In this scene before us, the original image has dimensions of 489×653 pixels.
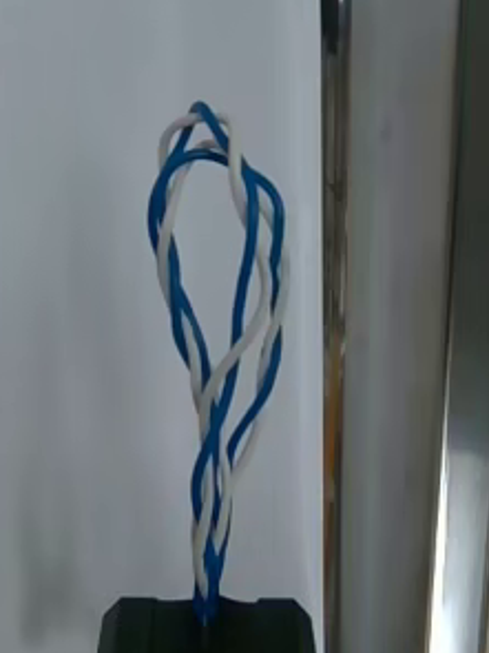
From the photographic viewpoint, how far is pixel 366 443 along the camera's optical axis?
169 mm

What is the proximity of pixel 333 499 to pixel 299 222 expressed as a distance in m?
0.059

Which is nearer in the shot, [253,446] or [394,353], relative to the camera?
[394,353]

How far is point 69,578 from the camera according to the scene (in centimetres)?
18.3

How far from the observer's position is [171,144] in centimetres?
14.7

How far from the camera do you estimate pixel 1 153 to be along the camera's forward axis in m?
0.144

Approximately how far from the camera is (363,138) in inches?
5.81

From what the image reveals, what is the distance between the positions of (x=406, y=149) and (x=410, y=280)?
21 millimetres

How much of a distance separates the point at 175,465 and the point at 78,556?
0.028 metres

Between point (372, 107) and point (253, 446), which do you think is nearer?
point (372, 107)

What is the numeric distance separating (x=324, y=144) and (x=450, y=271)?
3.5 cm

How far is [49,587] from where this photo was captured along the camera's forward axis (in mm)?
183

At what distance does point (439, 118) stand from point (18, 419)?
94mm

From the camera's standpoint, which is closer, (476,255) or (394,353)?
(476,255)

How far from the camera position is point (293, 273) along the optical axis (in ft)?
0.529

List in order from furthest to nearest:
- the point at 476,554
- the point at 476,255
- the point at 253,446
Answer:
the point at 253,446 → the point at 476,554 → the point at 476,255

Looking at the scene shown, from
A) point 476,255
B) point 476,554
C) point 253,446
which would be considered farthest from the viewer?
point 253,446

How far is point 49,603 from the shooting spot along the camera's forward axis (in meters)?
0.184

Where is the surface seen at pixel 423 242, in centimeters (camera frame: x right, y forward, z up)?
(2.8, 13.7, 1.3)

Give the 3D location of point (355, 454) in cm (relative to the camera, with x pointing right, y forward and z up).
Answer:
(2.1, 17.3, -2.4)

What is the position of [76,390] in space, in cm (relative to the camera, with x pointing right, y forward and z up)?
(-3.1, 16.5, -1.2)

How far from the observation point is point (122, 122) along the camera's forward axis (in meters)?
0.145

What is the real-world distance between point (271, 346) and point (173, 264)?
0.025m
